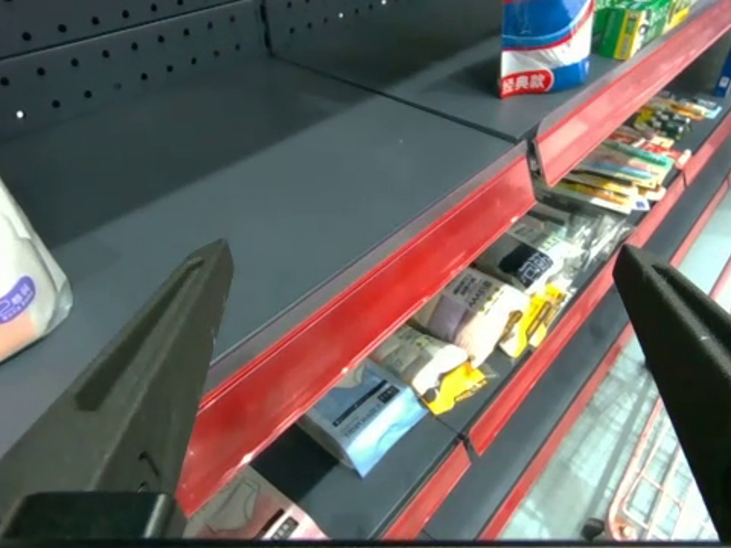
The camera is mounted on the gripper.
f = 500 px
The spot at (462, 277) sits 773 millimeters from the camera.
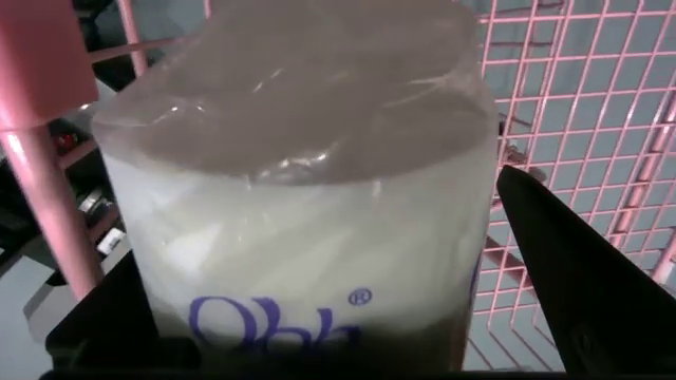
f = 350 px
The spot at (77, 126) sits 564 millimeters from the camera.
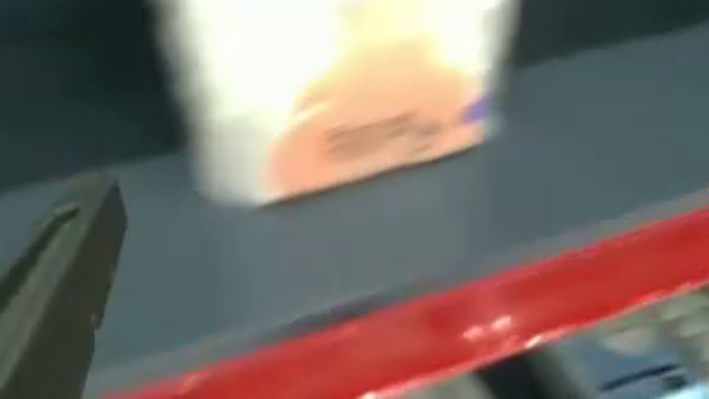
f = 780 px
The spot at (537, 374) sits 801 millimeters from the camera.
